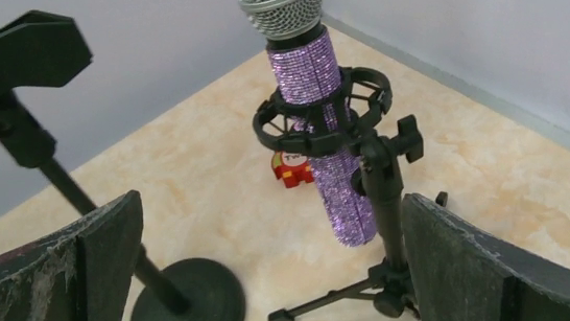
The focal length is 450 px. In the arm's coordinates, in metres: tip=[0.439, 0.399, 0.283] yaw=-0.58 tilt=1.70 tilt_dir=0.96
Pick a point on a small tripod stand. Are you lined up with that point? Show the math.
Small tripod stand: at (377, 182)
Spot straight below the gripper: below the image
Gap right in the image ≈ 0.039 m
Gap up in the image ≈ 0.071 m
Image right, in the arm's axes = (cos(yaw), sin(yaw)) = (cos(-0.58), sin(-0.58)) = (0.836, -0.548)
Image up, in the arm's axes = (-sin(yaw), cos(yaw)) = (0.548, 0.836)
Move = gap right × image right + gap up × image up = 0.039 × (0.836, -0.548) + 0.071 × (0.548, 0.836) = (0.072, 0.038) m
Target = tip + move = (0.439, 0.399) + (0.072, 0.038) = (0.511, 0.437) m
Length of the move = √(0.072² + 0.038²) = 0.081 m
Lined up (within 0.02 m)? 0.081 ≥ 0.02, so no
